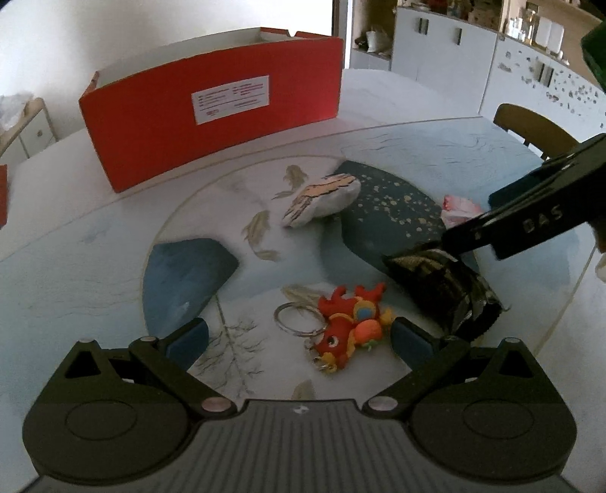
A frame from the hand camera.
**I want to know how far pixel <386, 138> is from the camera. Give it in cm. Return JSON.**
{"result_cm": 30.2}

**Is it pixel <345, 134> or pixel <325, 232> that's closer to the camera? Return JSON.**
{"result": "pixel <325, 232>"}

**So how far away from us is pixel <114, 244> in this picture? Give it in cm. Return JSON.**
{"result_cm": 19.8}

